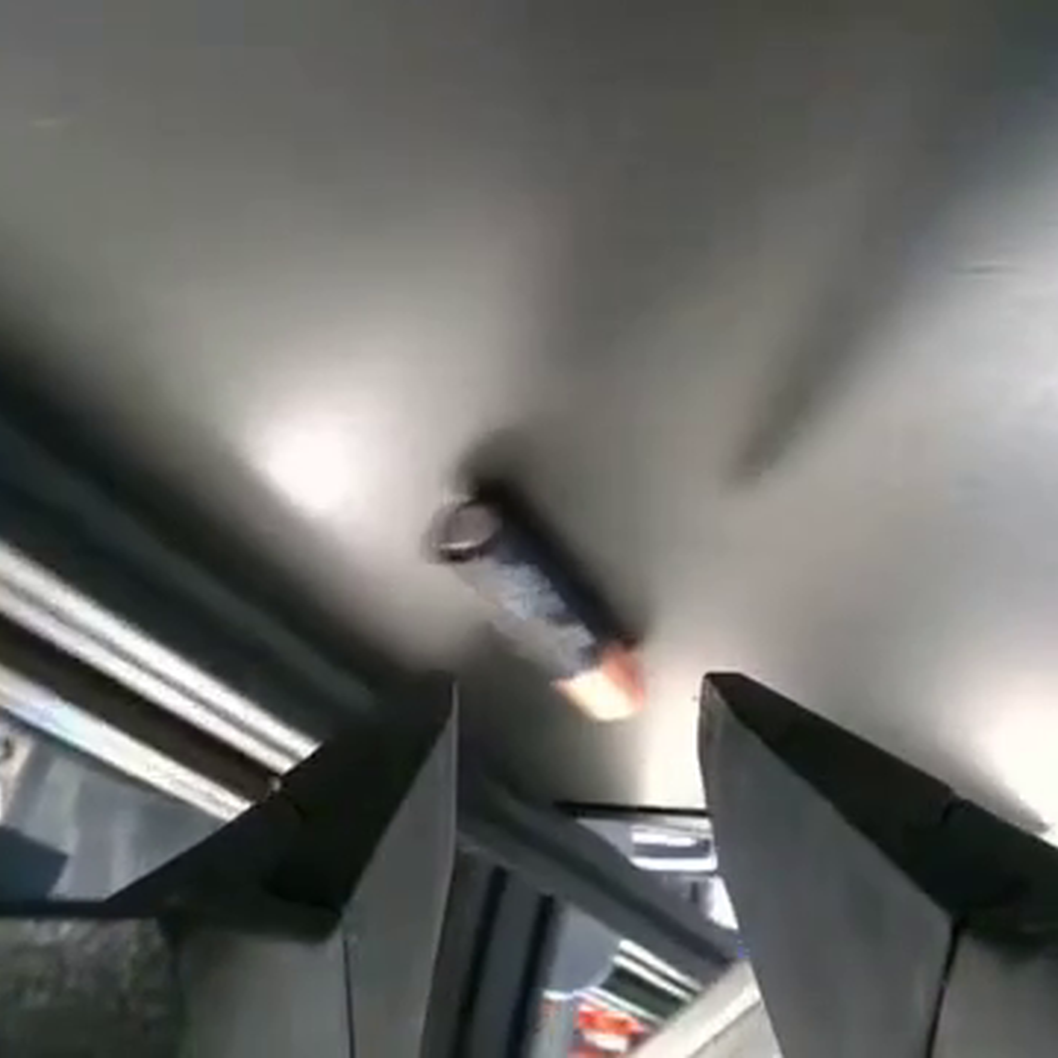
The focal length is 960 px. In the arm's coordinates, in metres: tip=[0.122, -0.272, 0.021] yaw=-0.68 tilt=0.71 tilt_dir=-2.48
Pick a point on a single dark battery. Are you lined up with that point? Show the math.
Single dark battery: pixel (533, 601)
Spot straight below the gripper: (604, 516)
Error right in the image ~ -0.006 m
Error up in the image ~ 0.000 m
Image right, in the arm's axes = (cos(yaw), sin(yaw)) = (cos(-0.68), sin(-0.68)) = (0.778, -0.629)
Image up, in the arm's axes = (-sin(yaw), cos(yaw)) = (0.629, 0.778)
Move = error right * image right + error up * image up = -0.006 * (0.778, -0.629) + 0.000 * (0.629, 0.778) = (-0.005, 0.004) m
Goal = tip + move = (0.122, -0.272) + (-0.005, 0.004) = (0.117, -0.268) m
Distance to move = sqrt((-0.005)**2 + 0.004**2) = 0.006 m
Lined up (within 0.02 m)? 0.006 < 0.02, so yes
